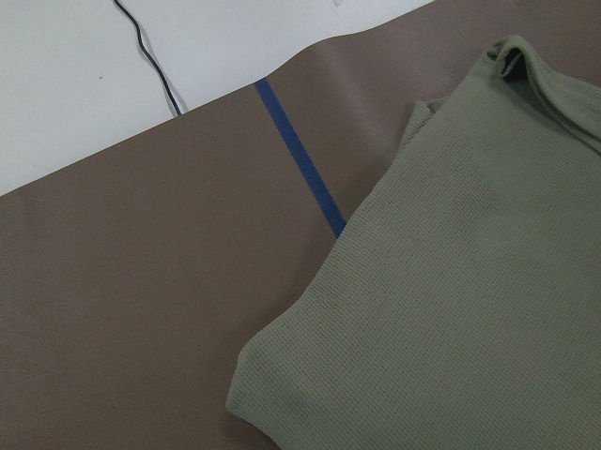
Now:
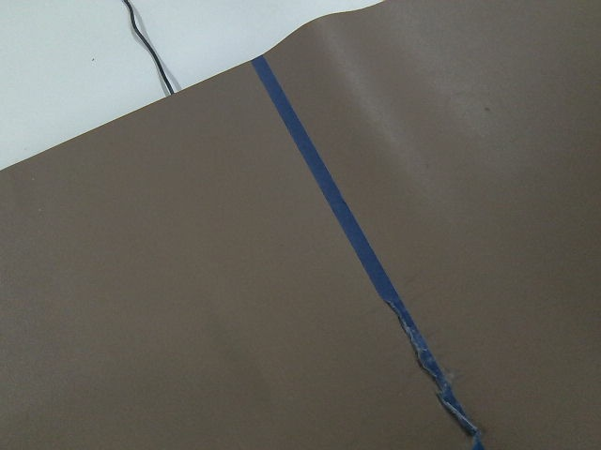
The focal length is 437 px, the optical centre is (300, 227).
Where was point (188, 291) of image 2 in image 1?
[192, 311]
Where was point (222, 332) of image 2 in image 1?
[225, 352]
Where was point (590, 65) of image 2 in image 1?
[588, 86]
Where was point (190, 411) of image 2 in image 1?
[193, 430]
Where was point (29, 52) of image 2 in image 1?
[39, 72]
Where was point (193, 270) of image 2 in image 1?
[197, 290]
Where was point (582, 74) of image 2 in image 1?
[581, 95]
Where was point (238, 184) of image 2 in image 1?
[241, 205]
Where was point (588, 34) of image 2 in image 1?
[586, 55]
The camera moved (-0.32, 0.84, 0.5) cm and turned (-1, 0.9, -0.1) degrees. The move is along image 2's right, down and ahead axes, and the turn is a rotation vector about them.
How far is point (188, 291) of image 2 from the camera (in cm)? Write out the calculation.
Match in image 1: (192, 311)
Lens distortion: small
Without the rotation = (192, 311) rotated by (1, -0.9, 0.1) degrees = (185, 303)
Parallax in y = 303 - 291 = 12 px
Pixels from centre = 303 - 227 = 76 px
Depth = (focal length · move down - pixels from centre · move ahead) / parallax = (437 · 0.84 - 76 · 0.5) / 12 = (367.08 - 38) / 12 = 329.08 / 12 = 27.4 cm
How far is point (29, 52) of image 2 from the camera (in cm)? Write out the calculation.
Match in image 1: (39, 72)
Lens distortion: small
Without the rotation = (39, 72) rotated by (1, -0.9, 0.1) degrees = (28, 61)
Parallax in y = 61 - 52 = 9 px, too small to triangulate
Depth by eye ≈ 48.1 cm
